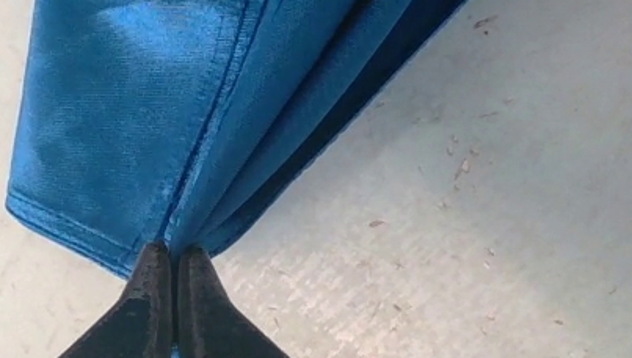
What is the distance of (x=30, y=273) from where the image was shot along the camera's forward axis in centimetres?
25.2

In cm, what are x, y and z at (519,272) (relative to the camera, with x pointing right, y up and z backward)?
(5.4, -2.5, -19.7)

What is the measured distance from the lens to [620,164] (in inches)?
7.33

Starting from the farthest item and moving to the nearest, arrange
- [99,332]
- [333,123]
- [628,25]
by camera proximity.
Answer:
1. [333,123]
2. [628,25]
3. [99,332]

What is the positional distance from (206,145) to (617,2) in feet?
0.368

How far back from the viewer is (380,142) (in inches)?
8.01

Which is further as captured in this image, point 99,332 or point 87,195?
point 87,195

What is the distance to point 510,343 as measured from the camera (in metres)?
0.200

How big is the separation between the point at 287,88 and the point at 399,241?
56 mm

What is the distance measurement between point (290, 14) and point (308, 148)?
4.1 cm

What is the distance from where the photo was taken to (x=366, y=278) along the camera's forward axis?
21.0cm

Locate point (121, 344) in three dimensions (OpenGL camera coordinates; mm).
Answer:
(-26, -23, -89)

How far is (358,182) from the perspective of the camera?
207 mm

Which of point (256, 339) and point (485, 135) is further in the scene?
point (485, 135)

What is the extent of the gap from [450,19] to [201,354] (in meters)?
0.134

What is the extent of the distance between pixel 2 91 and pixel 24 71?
0.046 ft

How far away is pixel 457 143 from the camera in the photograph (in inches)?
7.76

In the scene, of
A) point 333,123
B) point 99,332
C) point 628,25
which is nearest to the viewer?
point 99,332

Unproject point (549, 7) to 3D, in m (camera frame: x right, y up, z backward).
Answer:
(0.058, 0.044, -0.186)

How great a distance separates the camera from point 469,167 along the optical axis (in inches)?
7.76

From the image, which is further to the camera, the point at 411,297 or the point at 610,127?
the point at 411,297

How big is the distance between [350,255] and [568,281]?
5.8cm

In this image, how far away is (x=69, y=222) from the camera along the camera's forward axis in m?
0.218
